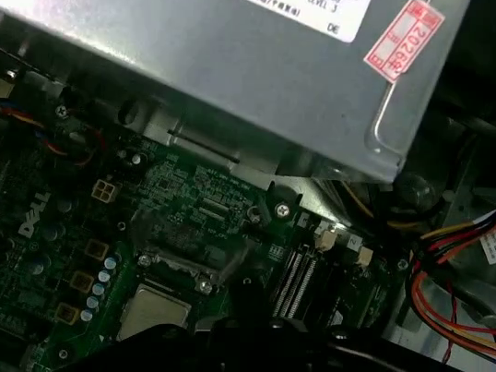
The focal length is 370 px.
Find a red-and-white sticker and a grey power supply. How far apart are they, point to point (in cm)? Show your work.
Red-and-white sticker: pixel (403, 35), depth ~ 6.3 cm
Grey power supply: pixel (207, 67), depth ~ 6.2 cm
Offset across the image ~ 3.4 cm
Depth offset = 6.3 - 6.2 = 0.1 cm
Straight-line distance = sqrt(offset across the image**2 + depth offset**2) = sqrt(3.4**2 + 0.1**2) = 3.4 cm
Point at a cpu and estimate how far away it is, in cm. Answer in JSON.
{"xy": [152, 315], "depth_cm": 19.2}
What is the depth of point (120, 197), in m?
0.201
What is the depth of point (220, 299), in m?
0.199
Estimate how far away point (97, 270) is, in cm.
19.3
